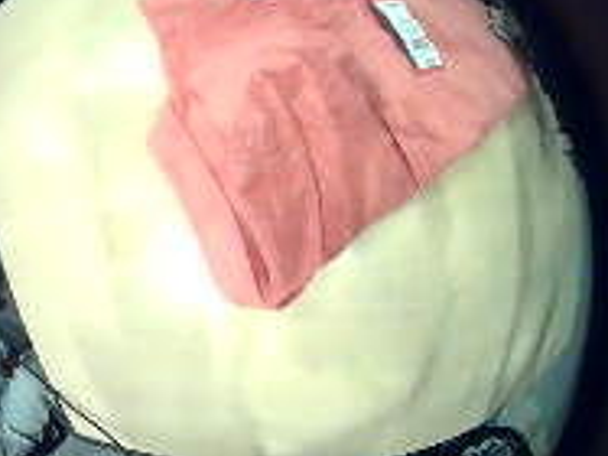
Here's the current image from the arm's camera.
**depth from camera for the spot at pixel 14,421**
0.242 metres

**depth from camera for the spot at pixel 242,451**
0.245 metres

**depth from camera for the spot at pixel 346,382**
0.245 metres

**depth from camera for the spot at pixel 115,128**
0.170 metres

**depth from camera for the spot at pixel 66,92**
0.153 metres

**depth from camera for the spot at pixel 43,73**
0.141 metres

